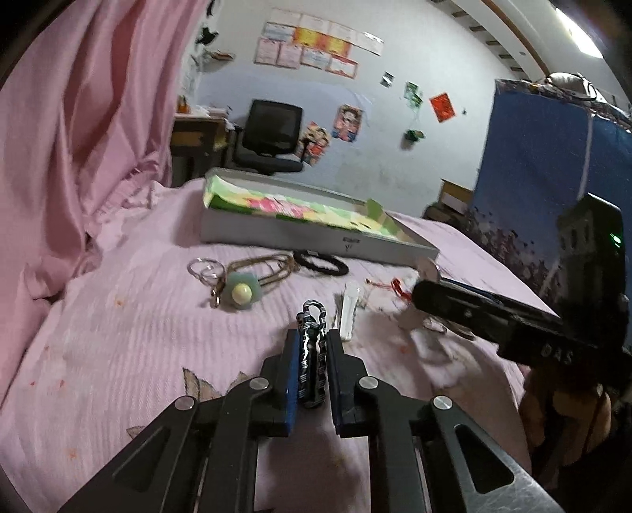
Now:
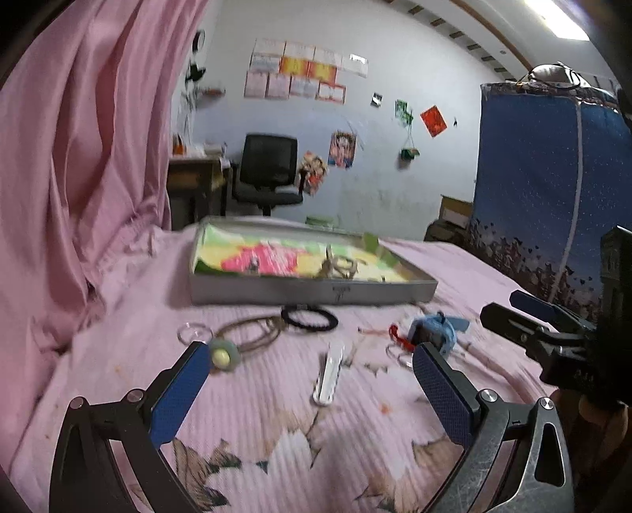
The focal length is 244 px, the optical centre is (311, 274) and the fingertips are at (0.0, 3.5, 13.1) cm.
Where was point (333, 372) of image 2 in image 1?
[350, 310]
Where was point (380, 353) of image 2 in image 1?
[390, 302]
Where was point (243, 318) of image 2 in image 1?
[255, 257]
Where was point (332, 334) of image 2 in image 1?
[344, 278]
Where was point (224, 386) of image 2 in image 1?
[241, 316]
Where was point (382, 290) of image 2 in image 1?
[389, 248]
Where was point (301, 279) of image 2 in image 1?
[315, 225]
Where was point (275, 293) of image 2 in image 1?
[285, 238]
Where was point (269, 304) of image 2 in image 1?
[279, 248]
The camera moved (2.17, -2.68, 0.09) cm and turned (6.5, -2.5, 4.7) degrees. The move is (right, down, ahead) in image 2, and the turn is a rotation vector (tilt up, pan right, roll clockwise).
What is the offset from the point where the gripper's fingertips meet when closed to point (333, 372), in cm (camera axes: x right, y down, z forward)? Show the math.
Same point in image 1: (350, 310)
Lens distortion: too large to triangulate
Depth ~ 16.0 cm
Right of the camera ~ 1.5 cm
Down from the camera ~ 6.8 cm
From the fingertips = (right, down, depth) - fingertips = (1.5, 6.8, 16.0) - (0.0, 3.5, 13.1) = (1.5, 3.3, 2.9) cm
Would closing now pinch that exact spot? no
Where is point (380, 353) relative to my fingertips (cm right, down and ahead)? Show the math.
Same point in image 1: (390, 302)
Lens distortion: too large to triangulate
Depth ~ 19.7 cm
Right of the camera ~ 5.9 cm
Down from the camera ~ 6.8 cm
From the fingertips = (right, down, depth) - fingertips = (5.9, 6.8, 19.7) - (0.0, 3.5, 13.1) = (5.9, 3.3, 6.6) cm
Would closing now pinch that exact spot? no
